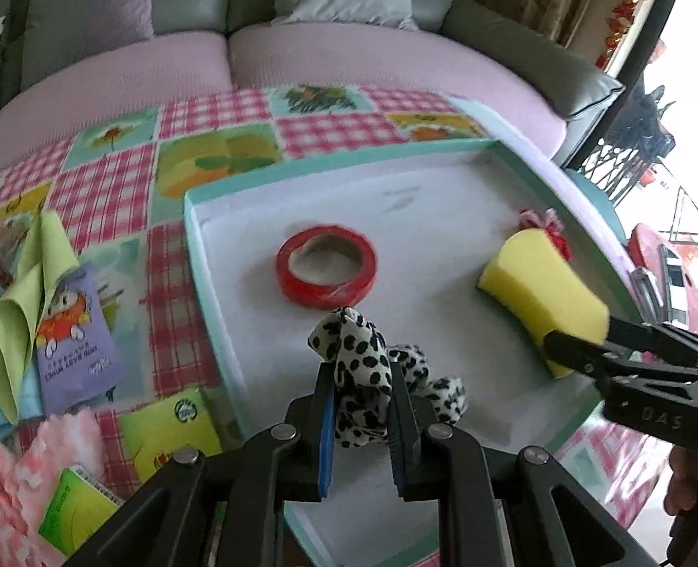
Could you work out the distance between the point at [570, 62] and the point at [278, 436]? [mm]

1037 mm

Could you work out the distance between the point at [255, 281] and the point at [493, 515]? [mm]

168 mm

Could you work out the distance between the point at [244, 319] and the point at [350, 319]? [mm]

79 mm

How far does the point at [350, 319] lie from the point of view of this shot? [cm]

Looks like 11.6 cm.

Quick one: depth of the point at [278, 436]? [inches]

I'd say 2.9 in.

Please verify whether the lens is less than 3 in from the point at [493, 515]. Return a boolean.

true

